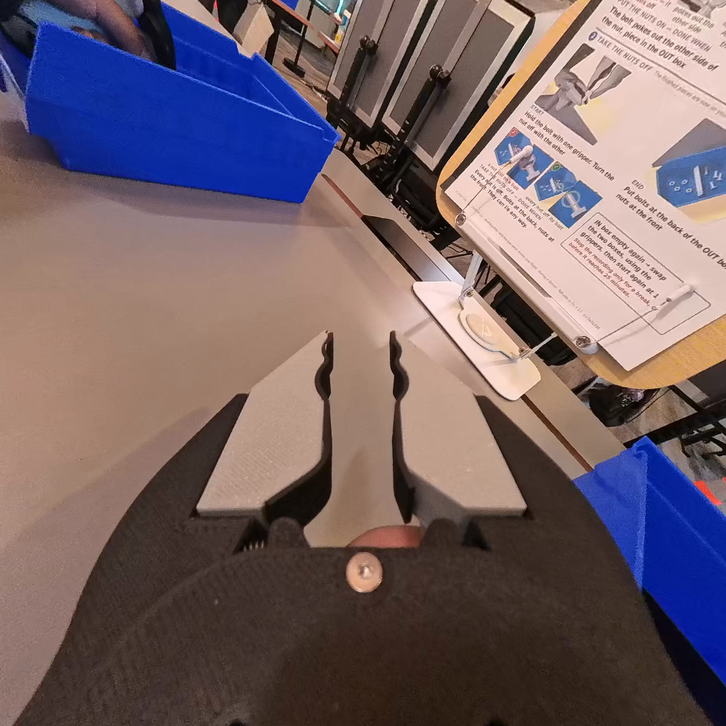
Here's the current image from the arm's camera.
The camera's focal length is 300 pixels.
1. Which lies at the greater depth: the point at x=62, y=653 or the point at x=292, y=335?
The point at x=292, y=335.
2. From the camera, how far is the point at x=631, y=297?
29.0 cm.
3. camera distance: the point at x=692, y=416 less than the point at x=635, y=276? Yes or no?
No.
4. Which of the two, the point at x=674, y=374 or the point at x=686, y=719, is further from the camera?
The point at x=674, y=374.
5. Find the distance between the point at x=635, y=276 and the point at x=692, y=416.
48.8 cm.
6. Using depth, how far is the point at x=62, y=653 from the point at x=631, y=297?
40.2 cm.
